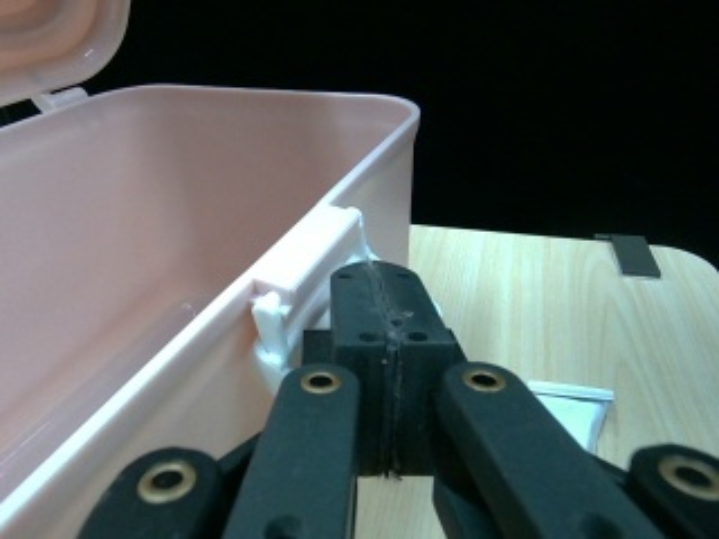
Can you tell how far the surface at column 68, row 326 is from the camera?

0.230 meters

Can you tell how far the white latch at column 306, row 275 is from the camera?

0.086 meters

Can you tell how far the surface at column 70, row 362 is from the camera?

0.236 meters

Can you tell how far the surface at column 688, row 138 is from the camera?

0.699 meters

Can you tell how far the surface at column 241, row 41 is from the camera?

0.810 meters

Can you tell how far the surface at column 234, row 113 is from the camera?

0.222 meters

